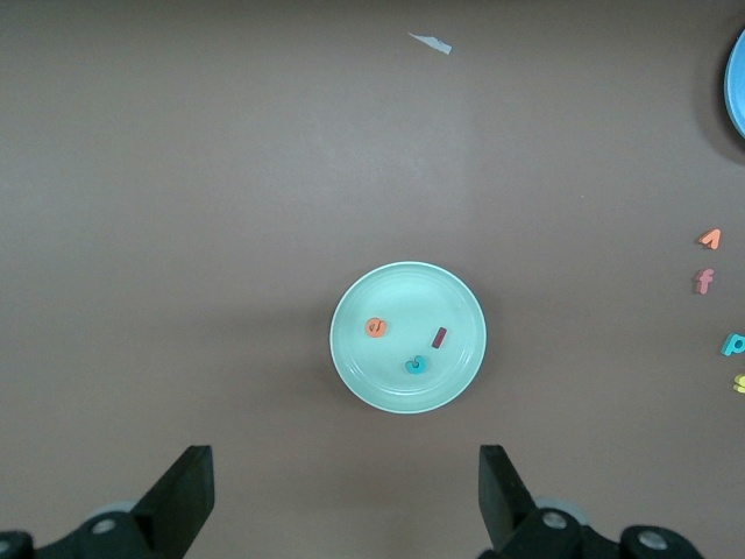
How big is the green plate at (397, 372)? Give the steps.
True span ~ 19.8 cm
Opposite edges: (330, 337), (485, 337)
Span in pixels = 485 - 330 = 155 px
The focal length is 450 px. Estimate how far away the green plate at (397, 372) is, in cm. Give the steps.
Distance = focal length * true span / span in pixels = 450 * 19.8 / 155 = 57.5 cm
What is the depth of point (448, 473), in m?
0.624
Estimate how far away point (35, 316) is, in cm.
58.3
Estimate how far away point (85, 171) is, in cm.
56.0
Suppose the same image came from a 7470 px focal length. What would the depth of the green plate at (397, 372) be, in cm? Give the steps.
Distance = focal length * true span / span in pixels = 7470 * 19.8 / 155 = 954.2 cm
